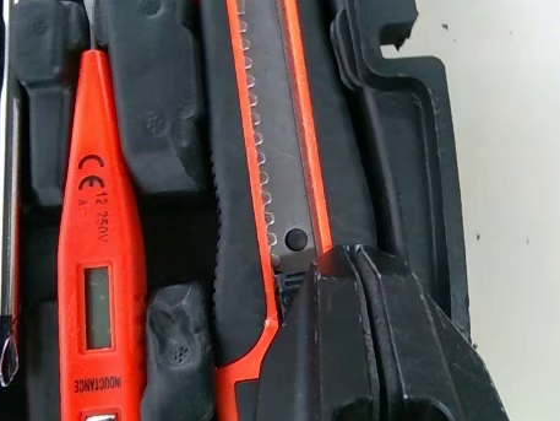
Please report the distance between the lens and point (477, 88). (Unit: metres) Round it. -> ~0.13 m
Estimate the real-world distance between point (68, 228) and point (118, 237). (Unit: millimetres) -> ~11 mm
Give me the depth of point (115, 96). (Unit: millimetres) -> ~114 mm
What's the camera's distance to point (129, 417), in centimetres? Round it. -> ~10 cm
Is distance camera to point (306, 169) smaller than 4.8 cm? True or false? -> false
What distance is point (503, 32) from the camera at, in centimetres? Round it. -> ~14 cm
